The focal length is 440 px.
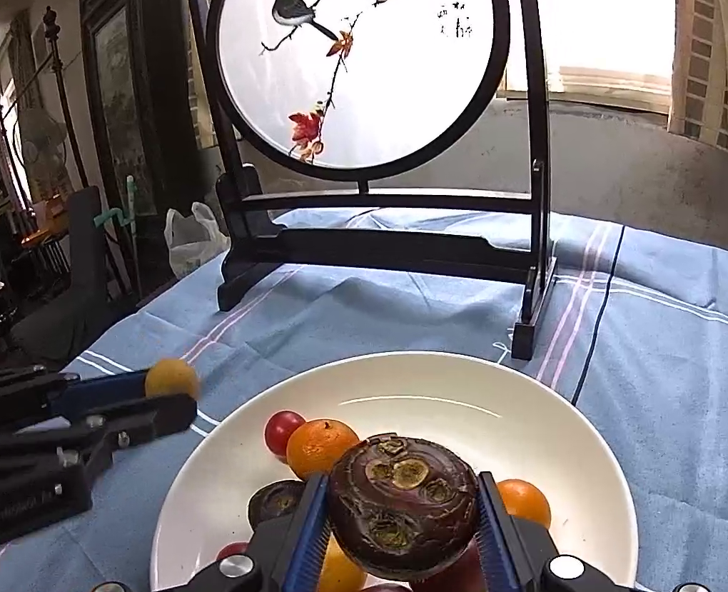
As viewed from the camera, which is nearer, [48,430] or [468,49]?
[48,430]

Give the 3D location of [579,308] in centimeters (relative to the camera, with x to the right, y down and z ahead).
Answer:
(20.0, 0.6, 37.5)

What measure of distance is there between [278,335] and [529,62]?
0.317 metres

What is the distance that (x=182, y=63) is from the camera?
1327 millimetres

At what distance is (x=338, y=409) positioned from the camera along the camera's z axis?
29.1cm

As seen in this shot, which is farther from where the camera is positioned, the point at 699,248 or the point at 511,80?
the point at 511,80

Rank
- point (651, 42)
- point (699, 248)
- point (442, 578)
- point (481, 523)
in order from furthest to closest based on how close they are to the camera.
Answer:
1. point (651, 42)
2. point (699, 248)
3. point (442, 578)
4. point (481, 523)

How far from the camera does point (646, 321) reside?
0.337 m

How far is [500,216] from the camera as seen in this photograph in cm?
56.3

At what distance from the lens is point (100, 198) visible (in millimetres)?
1729

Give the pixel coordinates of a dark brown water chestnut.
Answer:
(401, 515)

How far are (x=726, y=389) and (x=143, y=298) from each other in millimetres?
1947

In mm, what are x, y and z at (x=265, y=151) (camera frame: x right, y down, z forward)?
(-103, -153, 434)

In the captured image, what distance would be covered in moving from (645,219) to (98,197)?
6.621 ft

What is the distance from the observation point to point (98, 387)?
0.170m

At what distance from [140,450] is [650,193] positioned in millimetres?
1042

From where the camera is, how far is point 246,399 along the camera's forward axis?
34.4 cm

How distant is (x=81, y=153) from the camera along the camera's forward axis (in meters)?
1.744
